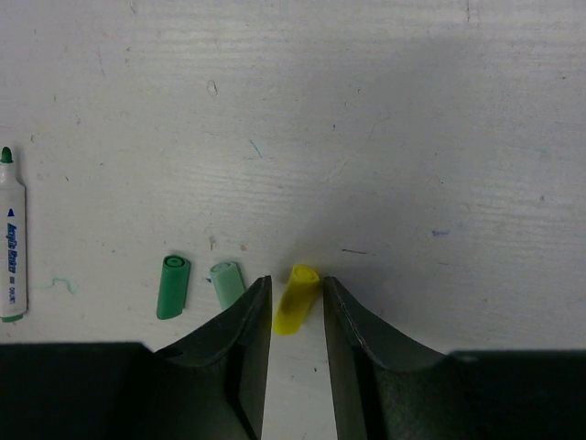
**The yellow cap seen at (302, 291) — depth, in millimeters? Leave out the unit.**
148

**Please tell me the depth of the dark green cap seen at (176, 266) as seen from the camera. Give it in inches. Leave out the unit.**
6

